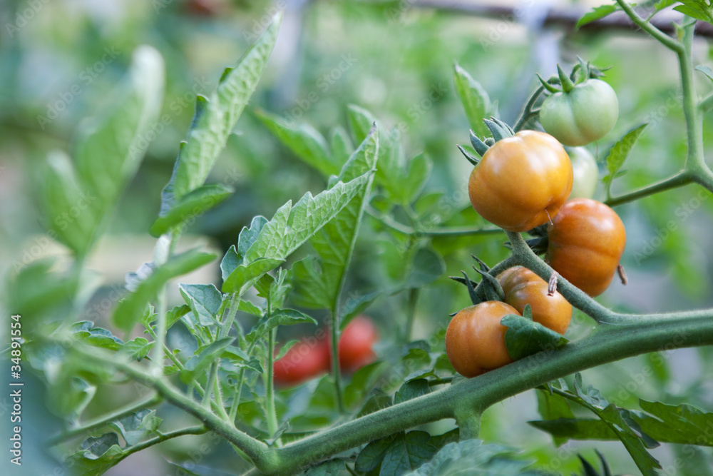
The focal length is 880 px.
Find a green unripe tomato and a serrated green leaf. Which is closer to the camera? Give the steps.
Green unripe tomato: at (580, 113), depth ≈ 46.2 cm
Serrated green leaf: at (105, 155), depth ≈ 34.6 cm
Compare the depths: 34.6 < 46.2
Closer to the camera: serrated green leaf
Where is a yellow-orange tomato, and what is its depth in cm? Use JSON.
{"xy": [521, 181], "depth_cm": 41.8}
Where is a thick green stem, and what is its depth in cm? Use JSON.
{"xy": [691, 103], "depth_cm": 48.9}
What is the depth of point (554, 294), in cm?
45.1
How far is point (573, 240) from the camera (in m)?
0.46
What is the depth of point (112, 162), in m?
0.35
